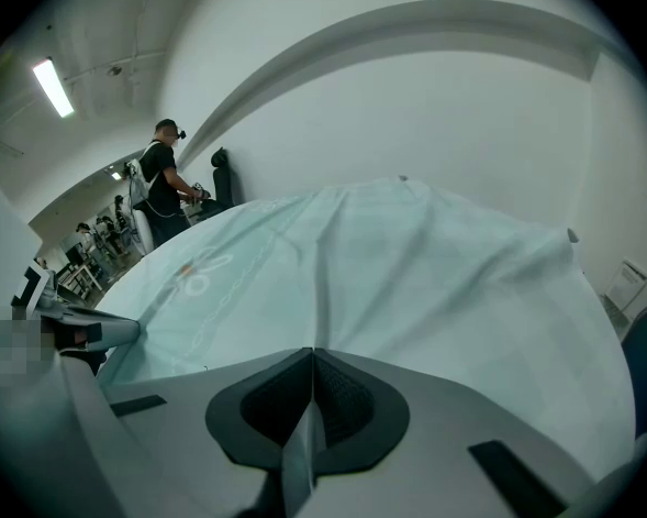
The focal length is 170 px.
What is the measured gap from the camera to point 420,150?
0.67 metres

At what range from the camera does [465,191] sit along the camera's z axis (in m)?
0.64

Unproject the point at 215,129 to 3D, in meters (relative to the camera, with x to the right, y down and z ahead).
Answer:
(-1.148, -1.419, 1.348)

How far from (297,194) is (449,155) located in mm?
1022

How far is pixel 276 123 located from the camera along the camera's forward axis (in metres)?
0.99

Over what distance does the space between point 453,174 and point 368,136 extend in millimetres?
466

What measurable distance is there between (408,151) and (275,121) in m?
0.93

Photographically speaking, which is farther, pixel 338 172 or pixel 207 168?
pixel 207 168

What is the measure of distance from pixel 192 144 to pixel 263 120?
1.49 m

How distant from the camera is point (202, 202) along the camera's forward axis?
1.50m

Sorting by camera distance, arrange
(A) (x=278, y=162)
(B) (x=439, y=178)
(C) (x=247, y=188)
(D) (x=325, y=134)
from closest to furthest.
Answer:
(B) (x=439, y=178) < (D) (x=325, y=134) < (A) (x=278, y=162) < (C) (x=247, y=188)

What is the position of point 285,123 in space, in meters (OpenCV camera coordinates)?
(-0.261, -0.941, 0.962)

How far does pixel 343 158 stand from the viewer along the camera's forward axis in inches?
35.84

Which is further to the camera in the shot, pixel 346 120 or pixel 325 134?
pixel 325 134

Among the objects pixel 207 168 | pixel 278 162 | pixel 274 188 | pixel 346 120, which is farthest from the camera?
pixel 207 168

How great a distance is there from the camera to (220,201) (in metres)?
1.52

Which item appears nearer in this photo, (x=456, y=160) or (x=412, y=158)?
(x=456, y=160)

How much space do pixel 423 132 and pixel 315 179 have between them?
0.71 metres

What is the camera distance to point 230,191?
1496 mm

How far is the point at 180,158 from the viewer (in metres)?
1.98

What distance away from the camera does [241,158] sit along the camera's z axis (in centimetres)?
137.5

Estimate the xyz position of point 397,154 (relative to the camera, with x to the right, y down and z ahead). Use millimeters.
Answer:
(376, -537, 738)

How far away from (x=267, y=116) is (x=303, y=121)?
14.01 inches
